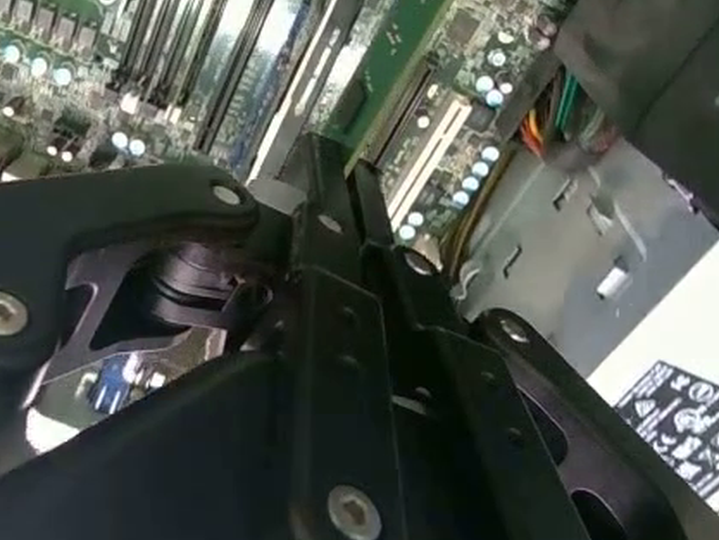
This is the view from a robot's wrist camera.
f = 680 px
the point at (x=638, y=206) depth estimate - 0.240 m
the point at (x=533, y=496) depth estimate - 0.080 m
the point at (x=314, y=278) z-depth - 0.097 m
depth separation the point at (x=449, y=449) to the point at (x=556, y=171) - 0.212 m
